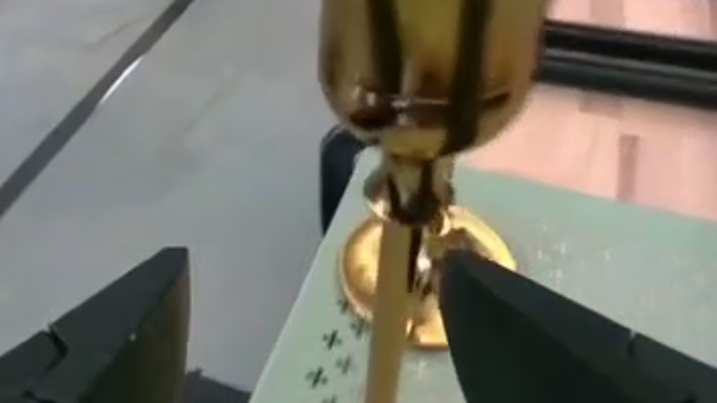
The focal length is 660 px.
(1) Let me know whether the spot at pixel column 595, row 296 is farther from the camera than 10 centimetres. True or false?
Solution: True.
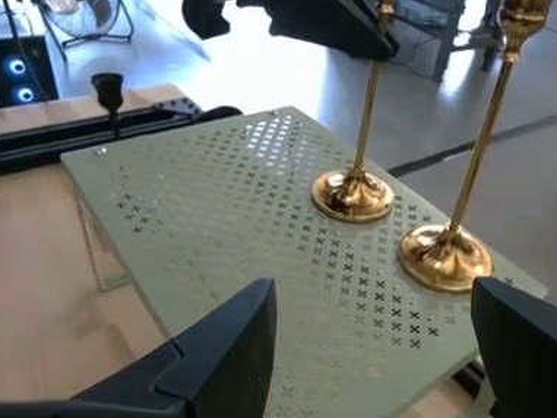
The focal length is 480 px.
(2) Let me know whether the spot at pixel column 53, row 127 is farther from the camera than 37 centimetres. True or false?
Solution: True.
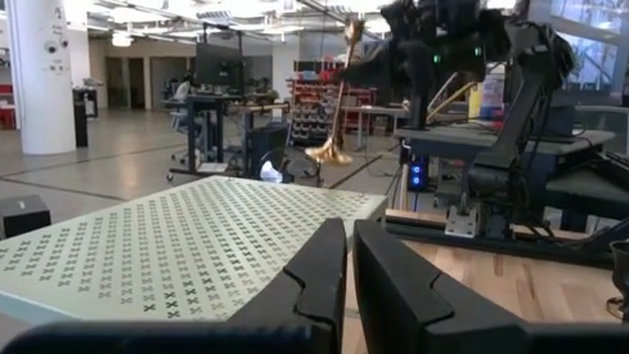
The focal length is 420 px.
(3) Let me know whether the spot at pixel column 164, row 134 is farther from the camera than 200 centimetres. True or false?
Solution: True.
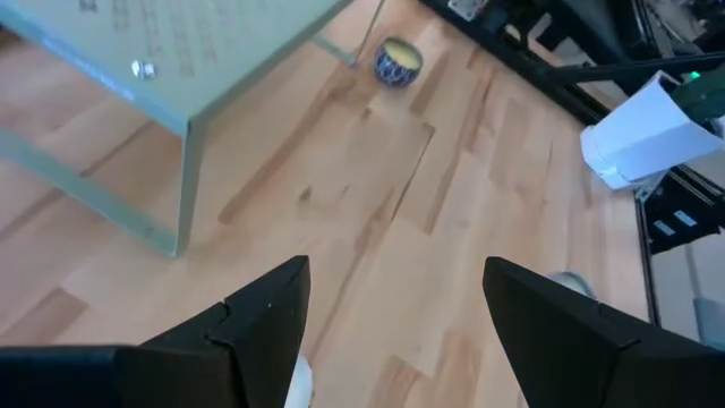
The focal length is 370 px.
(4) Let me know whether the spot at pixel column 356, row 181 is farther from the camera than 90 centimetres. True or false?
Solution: False.
